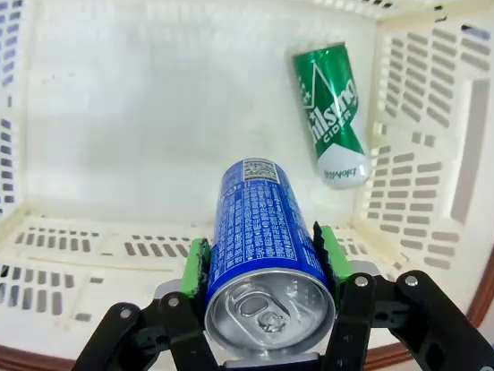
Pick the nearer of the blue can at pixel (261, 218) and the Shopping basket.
the blue can
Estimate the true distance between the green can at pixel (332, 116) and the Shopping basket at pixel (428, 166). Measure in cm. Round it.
9 centimeters
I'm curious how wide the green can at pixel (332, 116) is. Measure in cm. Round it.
5 centimeters
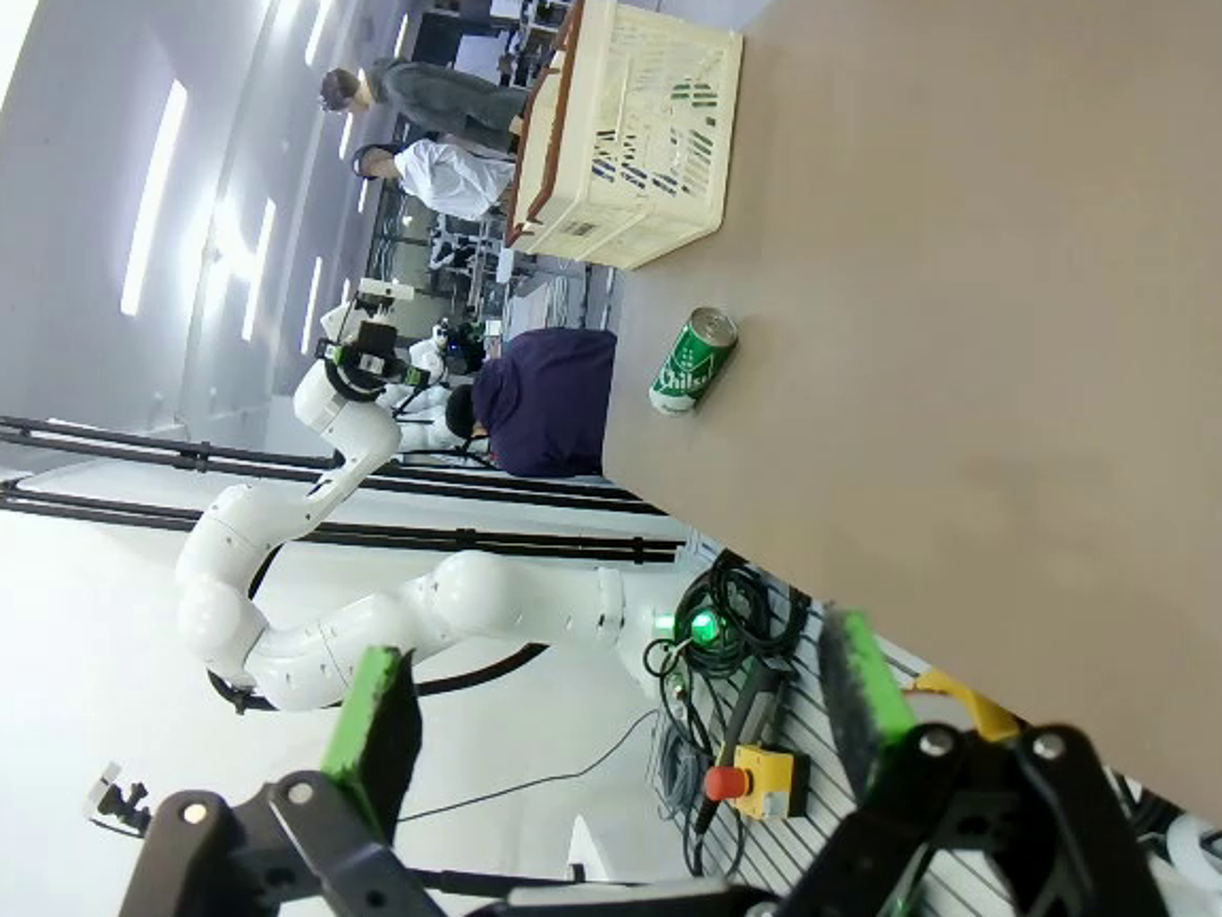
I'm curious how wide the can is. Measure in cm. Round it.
5 centimeters
